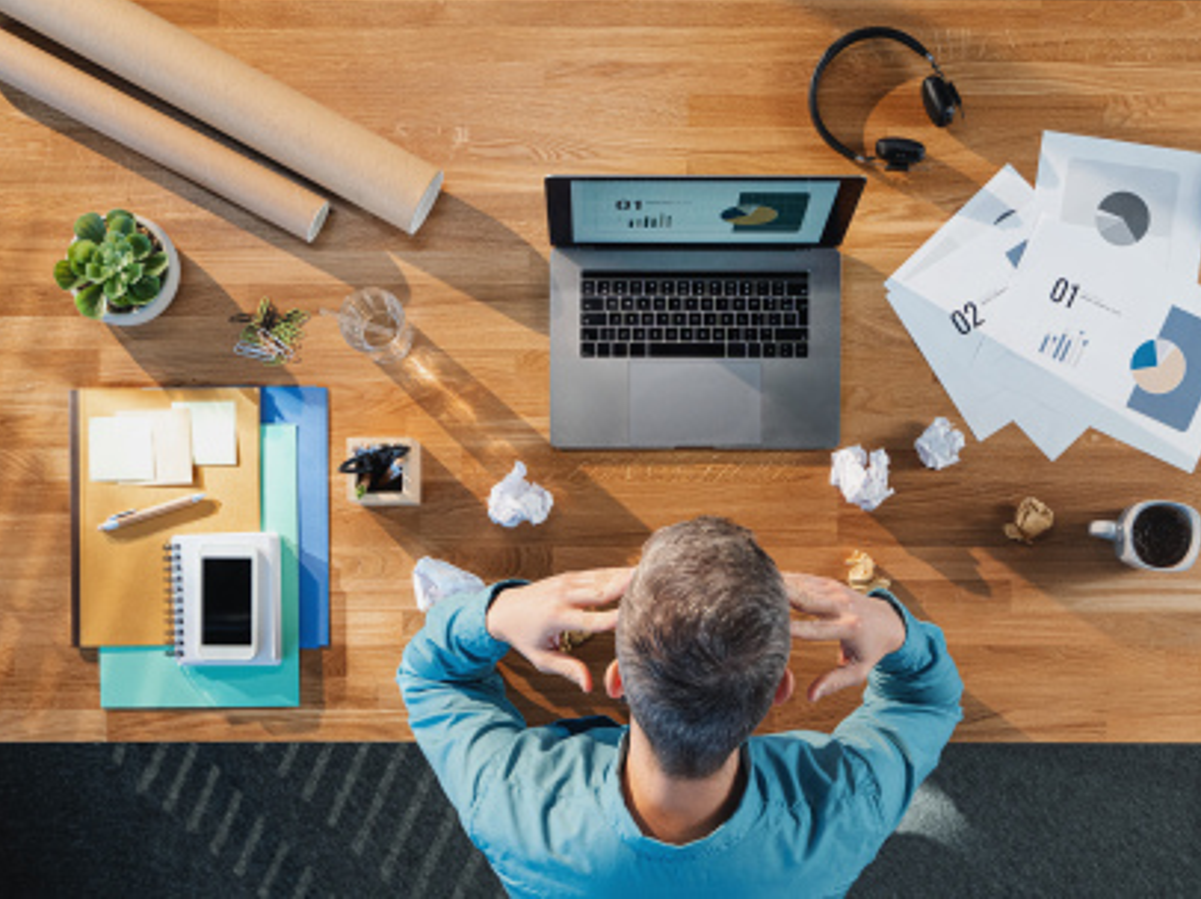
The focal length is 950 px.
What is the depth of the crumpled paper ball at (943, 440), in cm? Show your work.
Edges: (957, 427), (924, 466)
Real size ≈ 7.3 cm
Size in pixels = √((957 - 924)² + (466 - 427)²) = 51 px
Depth = focal length · real size / size in pixels = 950 · 7.3 / 51 = 136.0 cm
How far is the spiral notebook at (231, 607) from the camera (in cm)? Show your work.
Edges: (224, 532), (224, 666)
Real size ≈ 19.1 cm
Size in pixels = 666 - 532 = 134 px
Depth = focal length · real size / size in pixels = 950 · 19.1 / 134 = 135.4 cm
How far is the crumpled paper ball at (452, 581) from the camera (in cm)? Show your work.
Edges: (415, 606), (482, 579)
Real size ≈ 10.3 cm
Size in pixels = √((482 - 415)² + (606 - 579)²) = 72 px
Depth = focal length · real size / size in pixels = 950 · 10.3 / 72 = 135.9 cm
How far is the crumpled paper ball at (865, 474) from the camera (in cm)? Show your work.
Edges: (861, 446), (861, 510)
Real size ≈ 9.0 cm
Size in pixels = 510 - 446 = 64 px
Depth = focal length · real size / size in pixels = 950 · 9.0 / 64 = 133.6 cm
